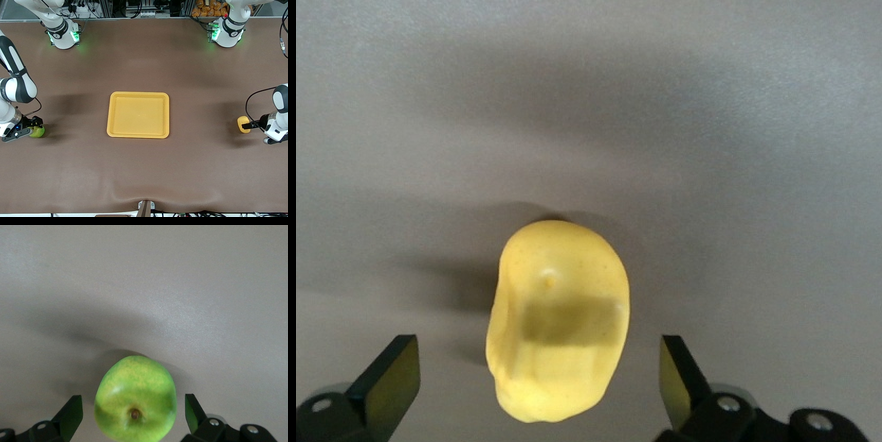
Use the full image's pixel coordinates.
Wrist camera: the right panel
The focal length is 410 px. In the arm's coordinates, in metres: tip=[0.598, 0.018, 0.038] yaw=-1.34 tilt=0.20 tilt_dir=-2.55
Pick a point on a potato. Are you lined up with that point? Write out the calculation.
Potato: pixel (557, 319)
Going straight down, the gripper lands at: (539, 361)
Gap right in the image ≈ 0.007 m
Gap up in the image ≈ 0.029 m
Image right, in the arm's axes = (cos(yaw), sin(yaw)) = (cos(-1.34), sin(-1.34)) = (0.229, -0.973)
Image up, in the arm's axes = (-sin(yaw), cos(yaw)) = (0.973, 0.229)
Move = gap right · image right + gap up · image up = 0.007 · (0.229, -0.973) + 0.029 · (0.973, 0.229) = (0.030, 0.000) m
New position = tip + move = (0.598, 0.018) + (0.030, 0.000) = (0.628, 0.018) m
Distance to move = √(0.030² + 0.000²) = 0.030 m
Lined up (within 0.02 m)? 0.030 ≥ 0.02, so no
